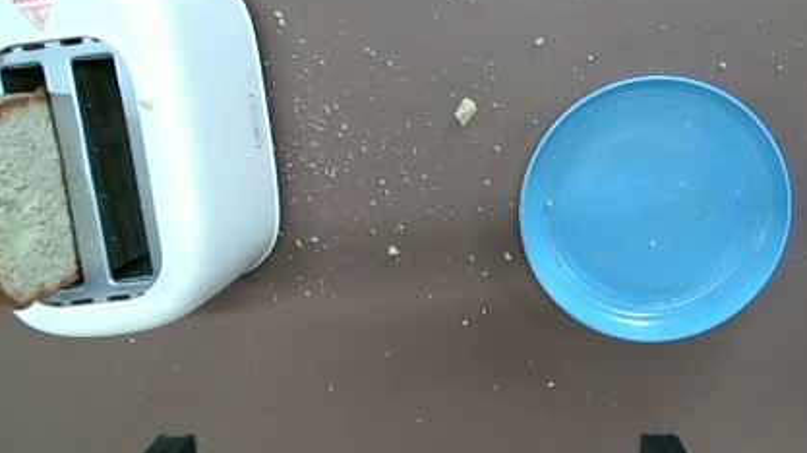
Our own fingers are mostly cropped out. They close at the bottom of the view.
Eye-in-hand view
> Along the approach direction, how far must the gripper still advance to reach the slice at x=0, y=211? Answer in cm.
20.9 cm ahead.
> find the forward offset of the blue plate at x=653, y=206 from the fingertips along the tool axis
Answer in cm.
Looks like 40.0 cm.
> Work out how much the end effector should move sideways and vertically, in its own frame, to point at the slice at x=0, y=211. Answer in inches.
Go 8.8 in left and 0.9 in up.
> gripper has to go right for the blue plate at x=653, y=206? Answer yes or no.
Yes
